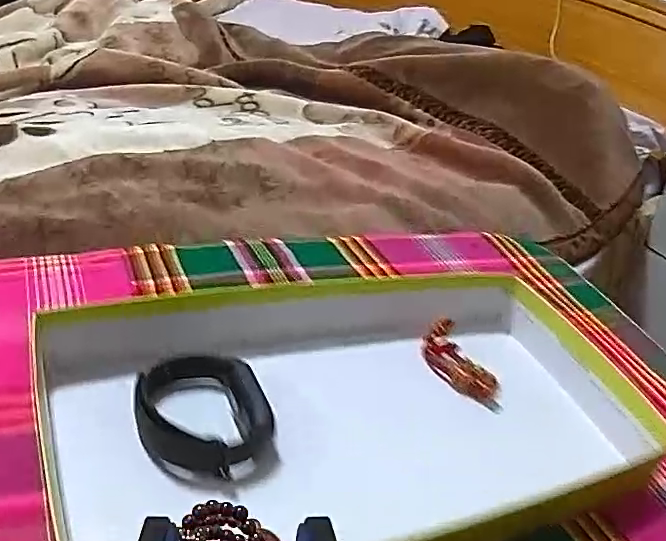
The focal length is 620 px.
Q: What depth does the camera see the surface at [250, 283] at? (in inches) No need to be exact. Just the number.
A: 15
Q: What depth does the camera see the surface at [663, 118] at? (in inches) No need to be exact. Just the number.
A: 46
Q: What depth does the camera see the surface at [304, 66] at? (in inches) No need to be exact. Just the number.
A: 43
